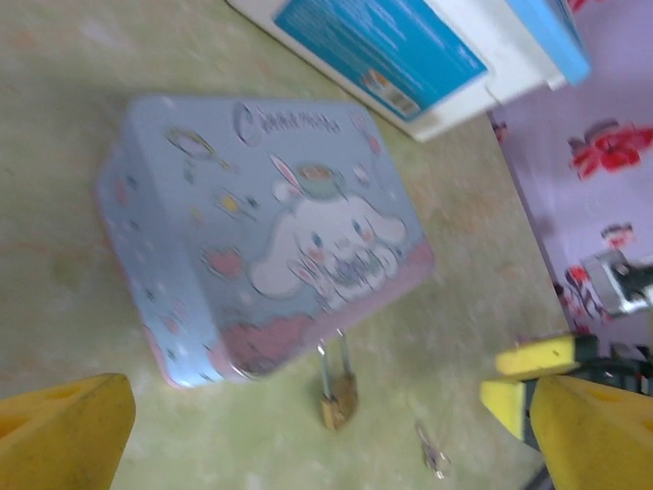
[request] In end-effector terms, how much left/right and up/down until the tool tip points at the padlock near 338,400? Answer in a sentence.
[reply] Depth aside, aligning with the padlock near 338,400 needs a move of 0.2in right and 5.3in down.
[request] How far is the padlock near 338,400 in front of your fingers, counting only the gripper's forward direction? Answer in a sentence.
[reply] The along-axis distance from the fingertips to the padlock near 338,400 works out to 4.0in.
